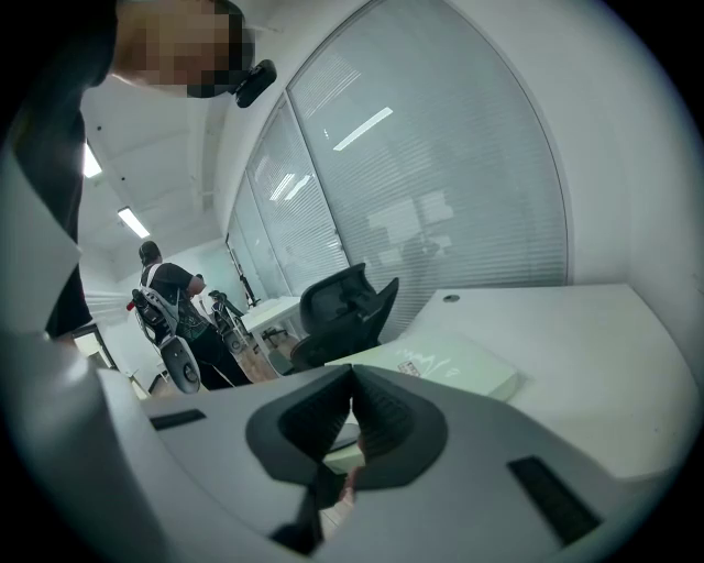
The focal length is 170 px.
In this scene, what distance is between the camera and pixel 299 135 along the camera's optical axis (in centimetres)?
86.7

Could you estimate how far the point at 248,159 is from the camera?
136.4 centimetres

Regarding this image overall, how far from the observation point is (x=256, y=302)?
8.885 ft

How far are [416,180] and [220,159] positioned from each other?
321.8 cm

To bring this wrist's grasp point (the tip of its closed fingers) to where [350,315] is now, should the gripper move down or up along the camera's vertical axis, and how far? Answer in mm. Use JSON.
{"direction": "down", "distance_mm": 50}

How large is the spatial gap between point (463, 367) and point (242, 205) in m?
2.650

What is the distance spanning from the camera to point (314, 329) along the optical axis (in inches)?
20.81

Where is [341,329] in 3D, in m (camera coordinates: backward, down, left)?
(-0.521, 0.151, 0.036)

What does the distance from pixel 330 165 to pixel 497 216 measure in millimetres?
872

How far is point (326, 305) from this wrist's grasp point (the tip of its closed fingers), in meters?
0.452

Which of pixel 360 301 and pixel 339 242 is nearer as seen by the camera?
pixel 360 301

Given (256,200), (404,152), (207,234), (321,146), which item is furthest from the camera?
(207,234)

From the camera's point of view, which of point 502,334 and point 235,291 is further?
point 235,291

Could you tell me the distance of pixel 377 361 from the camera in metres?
0.354

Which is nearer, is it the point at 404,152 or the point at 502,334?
the point at 502,334

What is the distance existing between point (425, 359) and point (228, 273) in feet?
14.612

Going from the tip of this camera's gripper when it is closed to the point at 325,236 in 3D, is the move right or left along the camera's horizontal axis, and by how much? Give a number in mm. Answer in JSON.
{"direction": "left", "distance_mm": 183}

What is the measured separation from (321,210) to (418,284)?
2.462 ft

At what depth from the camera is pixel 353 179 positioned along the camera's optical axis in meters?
0.792

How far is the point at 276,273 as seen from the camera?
74.67 inches

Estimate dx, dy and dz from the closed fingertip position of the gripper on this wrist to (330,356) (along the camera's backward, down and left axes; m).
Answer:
(-0.432, 0.203, 0.069)

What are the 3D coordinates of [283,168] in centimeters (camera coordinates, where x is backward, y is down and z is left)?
(-110.2, -89.7, 54.8)

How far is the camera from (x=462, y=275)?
2.117 ft

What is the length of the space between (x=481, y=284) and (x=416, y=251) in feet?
1.063

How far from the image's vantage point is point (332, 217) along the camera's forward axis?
98.9cm

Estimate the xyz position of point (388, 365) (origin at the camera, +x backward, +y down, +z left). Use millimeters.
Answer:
(-329, 179, -77)

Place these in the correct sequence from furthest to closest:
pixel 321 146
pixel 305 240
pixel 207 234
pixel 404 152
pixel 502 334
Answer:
1. pixel 207 234
2. pixel 305 240
3. pixel 321 146
4. pixel 404 152
5. pixel 502 334
